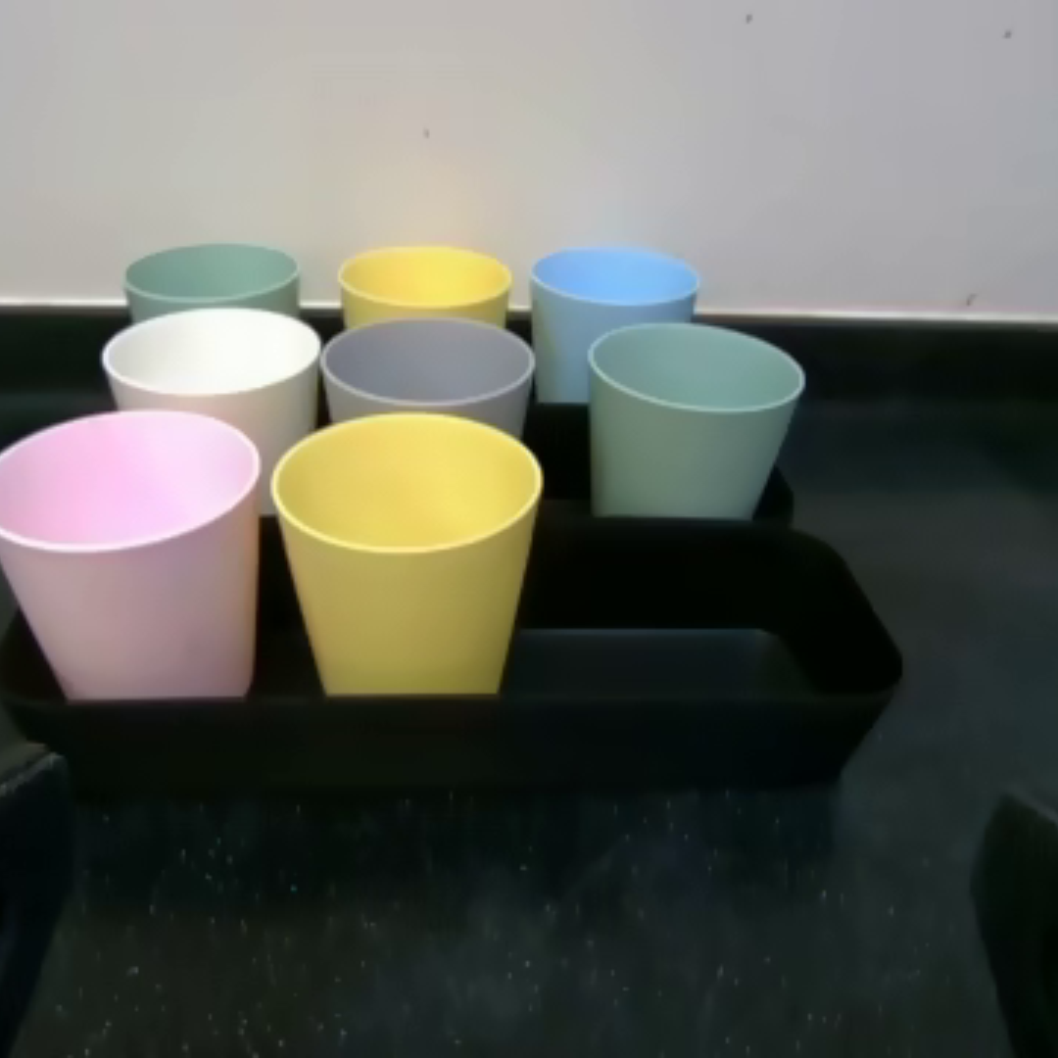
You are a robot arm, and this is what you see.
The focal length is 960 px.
Which way, right or left, should the view swing so the shot moves off the pale green cup at (715, 368) and onto the pink cup at (116, 501)?
A) right
B) left
B
To drag a cursor across this photo from the yellow cup at (409, 489) to the pink cup at (116, 501), which way would you move the mouse, right or left?
A) left
B) right
A
